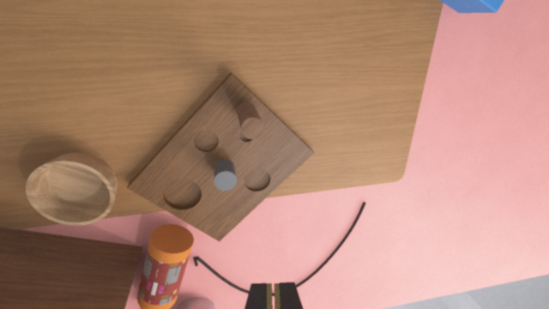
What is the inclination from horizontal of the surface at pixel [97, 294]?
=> 90°
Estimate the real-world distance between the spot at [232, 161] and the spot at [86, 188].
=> 6.2 inches
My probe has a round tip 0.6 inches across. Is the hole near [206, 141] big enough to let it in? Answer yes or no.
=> Yes
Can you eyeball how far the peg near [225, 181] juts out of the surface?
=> 1.1 inches
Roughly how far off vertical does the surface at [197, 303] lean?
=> 9°
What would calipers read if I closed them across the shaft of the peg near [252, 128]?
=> 0.8 inches
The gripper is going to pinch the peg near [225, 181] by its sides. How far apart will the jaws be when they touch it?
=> 0.9 inches
